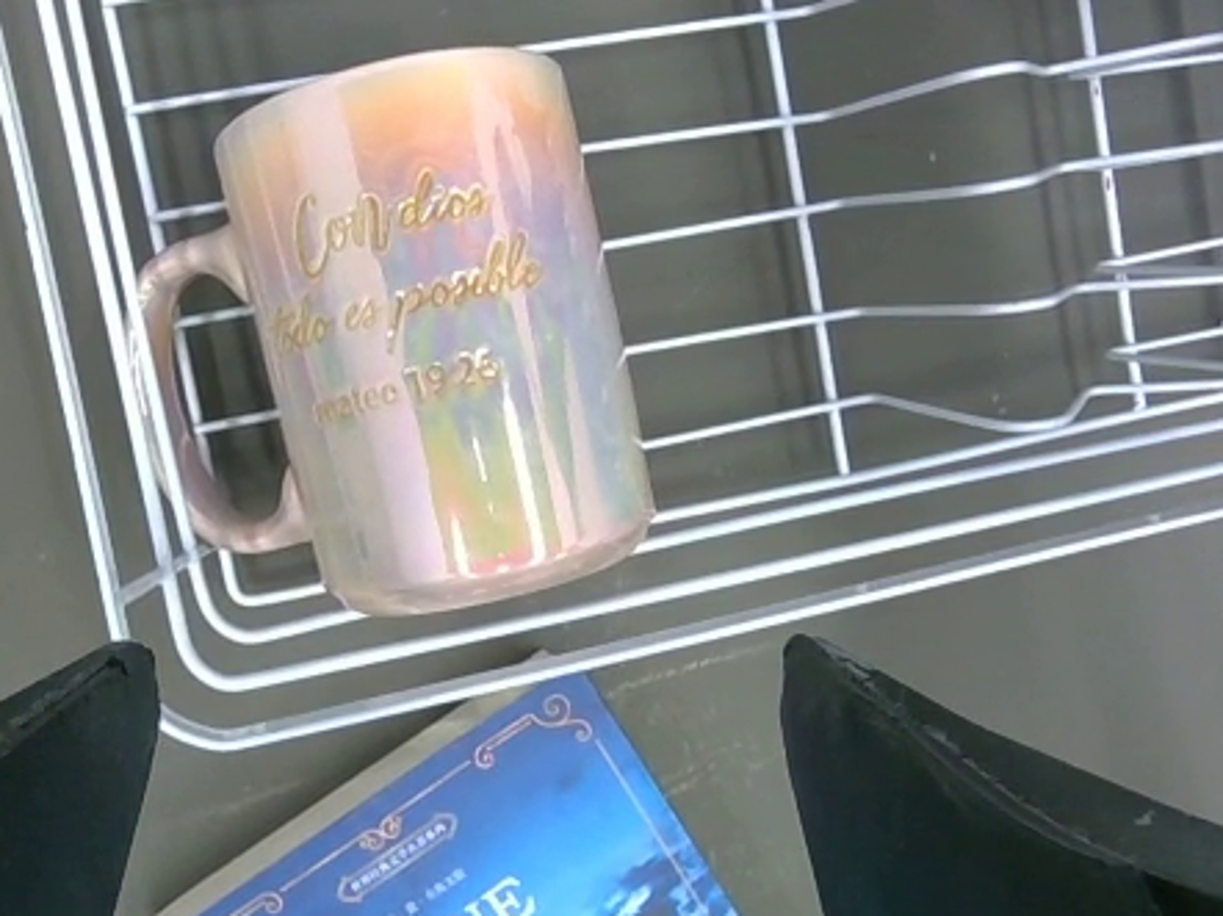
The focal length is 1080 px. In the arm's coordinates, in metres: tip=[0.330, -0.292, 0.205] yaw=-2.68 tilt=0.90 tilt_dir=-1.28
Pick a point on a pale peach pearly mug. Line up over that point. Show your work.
Pale peach pearly mug: at (408, 242)
Spot straight below the gripper: (379, 617)
Error right in the picture ~ 0.004 m
Error up in the picture ~ 0.080 m
Picture right, in the arm's axes = (cos(yaw), sin(yaw)) = (cos(-2.68), sin(-2.68)) = (-0.895, -0.445)
Picture up, in the arm's axes = (-sin(yaw), cos(yaw)) = (0.445, -0.895)
Move = error right * picture right + error up * picture up = 0.004 * (-0.895, -0.445) + 0.080 * (0.445, -0.895) = (0.032, -0.073) m
Goal = tip + move = (0.330, -0.292) + (0.032, -0.073) = (0.362, -0.365) m
Distance to move = sqrt(0.032**2 + (-0.073)**2) = 0.080 m
Lined up to begin with (within 0.02 m)? 0.080 >= 0.02, so no
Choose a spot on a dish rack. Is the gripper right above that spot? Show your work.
Dish rack: at (931, 181)
Spot straight below the gripper: (379, 617)
Error right in the picture ~ 0.195 m
Error up in the picture ~ 0.138 m
Picture right, in the arm's axes = (cos(yaw), sin(yaw)) = (cos(-2.68), sin(-2.68)) = (-0.895, -0.445)
Picture up, in the arm's axes = (-sin(yaw), cos(yaw)) = (0.445, -0.895)
Move = error right * picture right + error up * picture up = 0.195 * (-0.895, -0.445) + 0.138 * (0.445, -0.895) = (-0.113, -0.210) m
Goal = tip + move = (0.330, -0.292) + (-0.113, -0.210) = (0.217, -0.502) m
Distance to move = sqrt((-0.113)**2 + (-0.210)**2) = 0.238 m
Lined up (within 0.02 m)? 0.238 >= 0.02, so no
